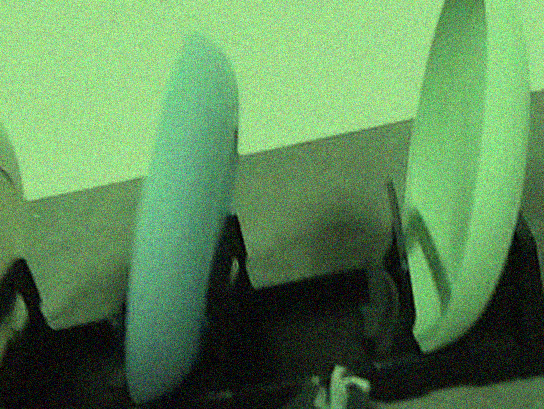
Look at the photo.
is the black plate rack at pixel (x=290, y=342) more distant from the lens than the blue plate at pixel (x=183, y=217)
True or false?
true

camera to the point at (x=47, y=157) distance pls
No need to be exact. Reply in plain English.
The distance between the lens and the point at (x=47, y=157) is 817mm.

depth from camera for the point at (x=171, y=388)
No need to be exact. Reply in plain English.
In camera coordinates, the point at (x=171, y=388) has a depth of 410mm.

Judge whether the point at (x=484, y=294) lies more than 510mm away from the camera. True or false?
false

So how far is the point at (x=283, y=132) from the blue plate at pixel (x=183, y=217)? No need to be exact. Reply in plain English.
Measured point to point, the point at (x=283, y=132) and the blue plate at pixel (x=183, y=217) are 446mm apart.

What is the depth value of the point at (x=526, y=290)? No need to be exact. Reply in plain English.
The distance between the camera and the point at (x=526, y=290) comes out to 378mm.

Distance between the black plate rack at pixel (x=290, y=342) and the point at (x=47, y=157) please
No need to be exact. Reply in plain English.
As the crow flies, the black plate rack at pixel (x=290, y=342) to the point at (x=47, y=157) is 429mm.

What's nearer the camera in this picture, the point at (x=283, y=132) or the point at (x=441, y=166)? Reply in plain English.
Weighing the point at (x=283, y=132) against the point at (x=441, y=166) for camera distance, the nearer is the point at (x=441, y=166).

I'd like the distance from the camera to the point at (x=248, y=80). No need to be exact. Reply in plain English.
From the viewpoint of this photo, the point at (x=248, y=80) is 774mm away.

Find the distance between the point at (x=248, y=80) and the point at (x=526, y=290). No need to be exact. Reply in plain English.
From the point at (x=248, y=80) to the point at (x=526, y=290) it is 451mm.

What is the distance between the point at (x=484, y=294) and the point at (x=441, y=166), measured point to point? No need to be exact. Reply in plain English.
The direct distance between the point at (x=484, y=294) and the point at (x=441, y=166) works out to 161mm.

